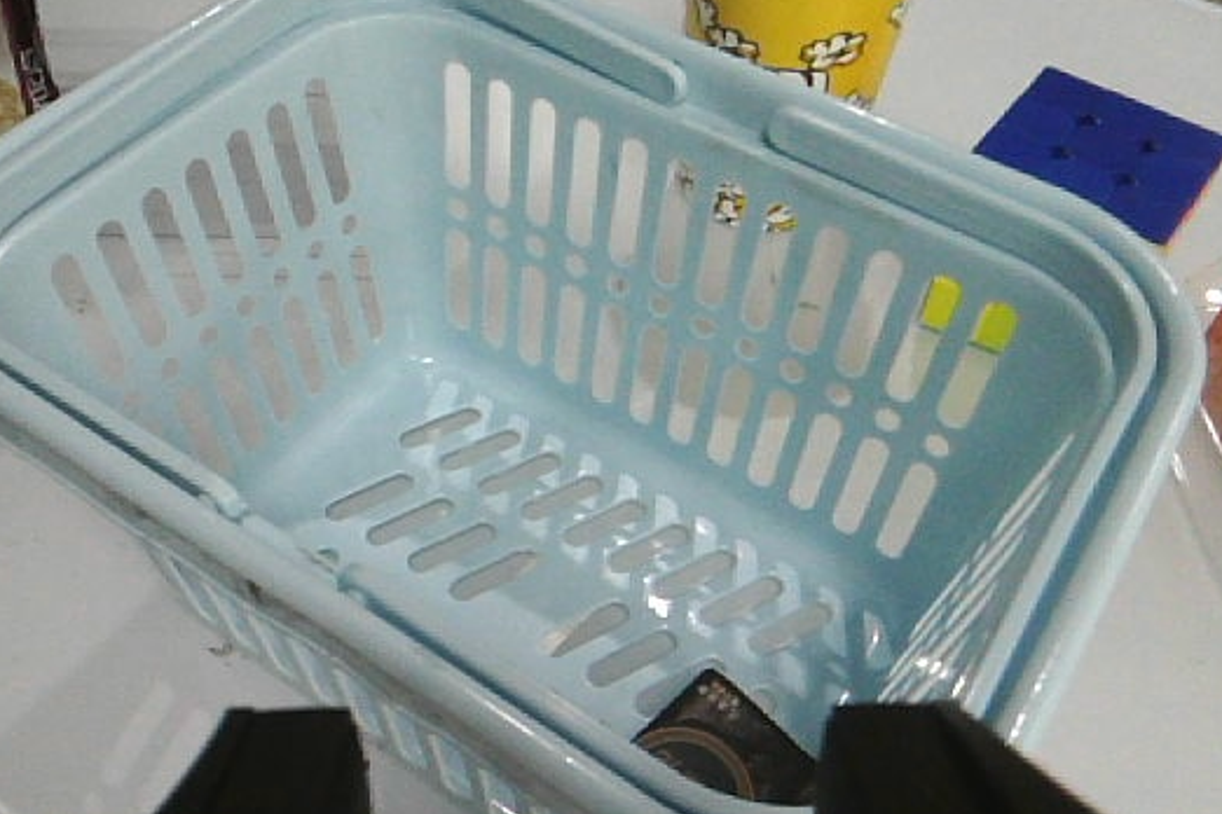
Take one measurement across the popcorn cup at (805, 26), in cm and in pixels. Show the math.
Physical size ≈ 9.1 cm
Edge pixels: (689, 26), (900, 26)
Size in pixels = 900 - 689 = 211 px
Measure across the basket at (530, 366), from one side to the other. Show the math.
Physical size ≈ 25.7 cm
Edge pixels: (312, 696), (757, 74)
Size in pixels = sqrt((757 - 312)^2 + (696 - 74)^2) = 765 px
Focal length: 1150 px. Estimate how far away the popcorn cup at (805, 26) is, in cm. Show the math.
Depth = focal length * physical size / size in pixels = 1150 * 9.1 / 211 = 49.6 cm
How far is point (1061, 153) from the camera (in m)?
0.50
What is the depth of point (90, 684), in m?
0.44
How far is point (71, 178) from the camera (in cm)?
34.5
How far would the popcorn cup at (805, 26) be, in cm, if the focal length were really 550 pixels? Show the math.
Depth = focal length * physical size / size in pixels = 550 * 9.1 / 211 = 23.7 cm
